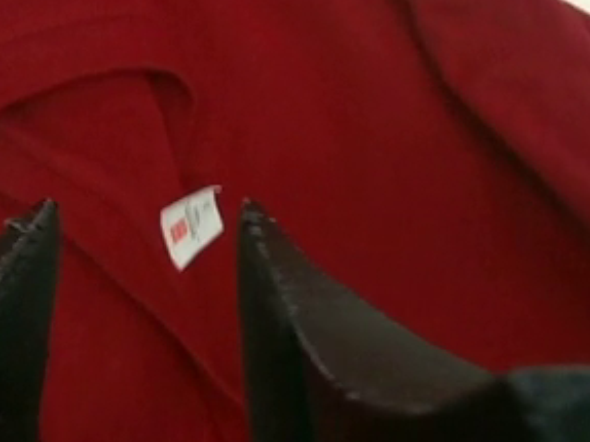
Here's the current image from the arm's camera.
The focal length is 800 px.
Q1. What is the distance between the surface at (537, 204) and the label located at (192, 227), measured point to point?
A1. About 13.1 centimeters.

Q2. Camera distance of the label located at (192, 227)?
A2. About 28.0 centimeters.

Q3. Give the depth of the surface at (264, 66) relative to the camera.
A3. About 28.9 centimeters.

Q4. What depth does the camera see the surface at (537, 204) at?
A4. About 31.6 centimeters.

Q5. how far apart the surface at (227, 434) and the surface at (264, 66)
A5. About 12.8 centimeters.

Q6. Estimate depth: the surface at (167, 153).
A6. About 26.8 centimeters.

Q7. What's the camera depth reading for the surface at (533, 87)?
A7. About 30.8 centimeters.

